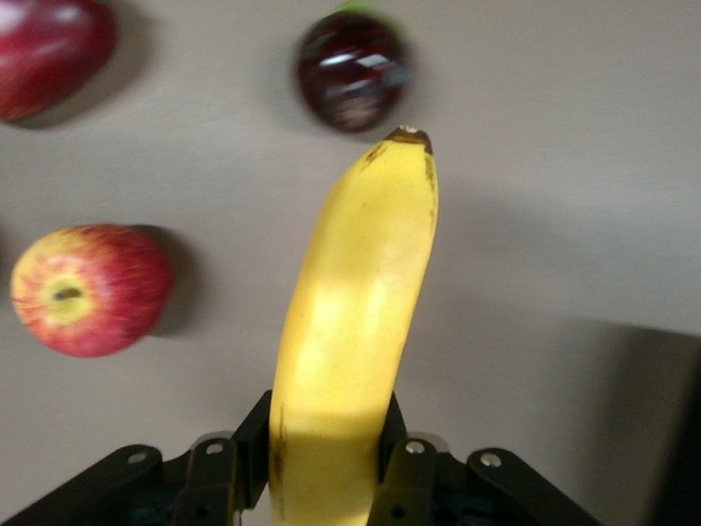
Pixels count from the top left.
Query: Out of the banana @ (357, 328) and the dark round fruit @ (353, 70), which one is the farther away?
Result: dark round fruit
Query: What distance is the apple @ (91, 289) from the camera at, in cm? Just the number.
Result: 21.3
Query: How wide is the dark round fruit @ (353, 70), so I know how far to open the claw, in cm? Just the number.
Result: 5.6
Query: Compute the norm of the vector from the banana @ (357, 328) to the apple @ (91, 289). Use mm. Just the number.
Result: 164
